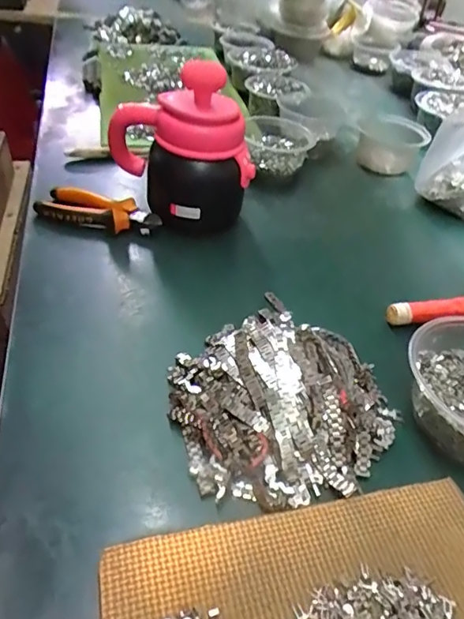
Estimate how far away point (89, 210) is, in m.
0.58
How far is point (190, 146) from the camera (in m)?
0.52
